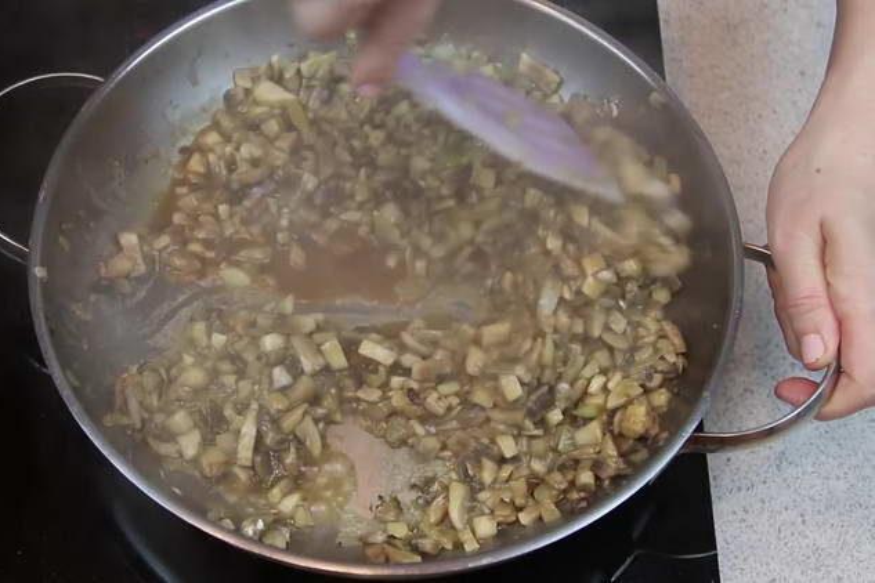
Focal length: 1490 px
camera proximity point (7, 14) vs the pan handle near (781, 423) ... pan handle near (781, 423)
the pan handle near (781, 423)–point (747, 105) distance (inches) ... 7.7
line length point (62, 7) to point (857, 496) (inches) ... 16.3
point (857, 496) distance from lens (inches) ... 23.8
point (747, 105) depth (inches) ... 27.3
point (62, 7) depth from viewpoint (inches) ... 27.3
